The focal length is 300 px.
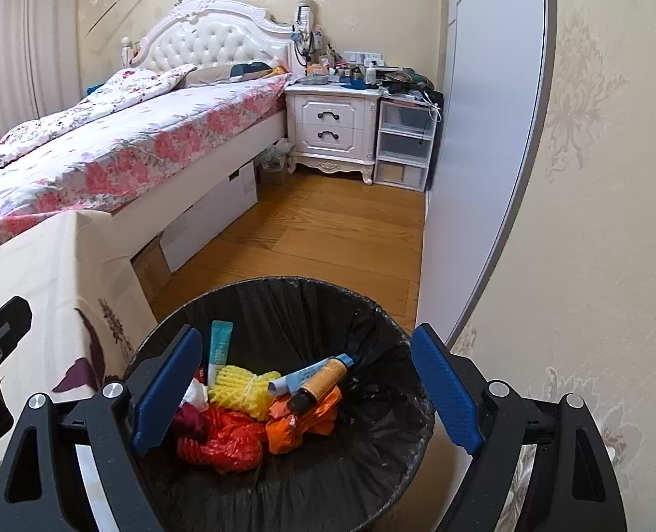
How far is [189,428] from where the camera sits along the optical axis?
0.740 feet

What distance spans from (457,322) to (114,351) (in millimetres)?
470

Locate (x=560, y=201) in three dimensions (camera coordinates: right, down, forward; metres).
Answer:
(0.188, -0.048, 0.182)

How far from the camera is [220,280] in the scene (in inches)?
43.38

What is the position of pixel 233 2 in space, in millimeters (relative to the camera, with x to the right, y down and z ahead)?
(-633, -1856, 1407)

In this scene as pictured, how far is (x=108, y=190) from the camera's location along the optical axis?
0.64 m

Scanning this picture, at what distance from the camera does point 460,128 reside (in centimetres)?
71.5

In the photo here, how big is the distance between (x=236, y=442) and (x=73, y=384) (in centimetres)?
15.1

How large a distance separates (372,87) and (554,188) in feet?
5.09

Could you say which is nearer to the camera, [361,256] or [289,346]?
[289,346]

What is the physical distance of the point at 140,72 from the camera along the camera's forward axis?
1671 millimetres

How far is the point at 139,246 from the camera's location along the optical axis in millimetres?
823

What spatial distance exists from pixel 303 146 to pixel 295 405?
1.64 metres

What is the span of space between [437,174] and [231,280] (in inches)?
41.64

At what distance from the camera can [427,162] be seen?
61.55 inches

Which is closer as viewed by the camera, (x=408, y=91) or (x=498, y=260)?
(x=498, y=260)

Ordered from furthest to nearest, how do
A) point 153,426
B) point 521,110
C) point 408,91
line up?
point 408,91 > point 521,110 > point 153,426

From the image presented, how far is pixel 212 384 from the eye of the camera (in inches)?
11.37

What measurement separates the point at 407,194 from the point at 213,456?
1662mm

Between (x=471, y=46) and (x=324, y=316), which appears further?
(x=471, y=46)

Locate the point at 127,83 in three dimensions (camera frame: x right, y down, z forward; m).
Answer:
(-1.546, -1.416, 1.605)

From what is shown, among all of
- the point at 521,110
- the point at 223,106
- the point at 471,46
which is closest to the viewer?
the point at 521,110

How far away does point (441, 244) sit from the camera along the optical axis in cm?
81.0
